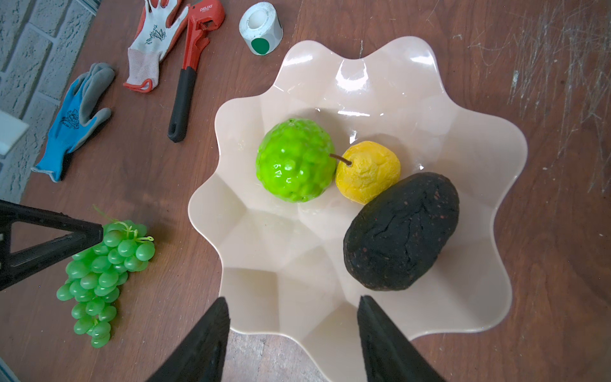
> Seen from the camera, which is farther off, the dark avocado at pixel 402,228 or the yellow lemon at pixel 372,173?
yellow lemon
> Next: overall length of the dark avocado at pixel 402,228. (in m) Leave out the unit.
0.087
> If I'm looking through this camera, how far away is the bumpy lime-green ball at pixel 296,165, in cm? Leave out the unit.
16.9
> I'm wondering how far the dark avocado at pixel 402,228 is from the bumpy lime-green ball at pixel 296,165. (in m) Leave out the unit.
0.085
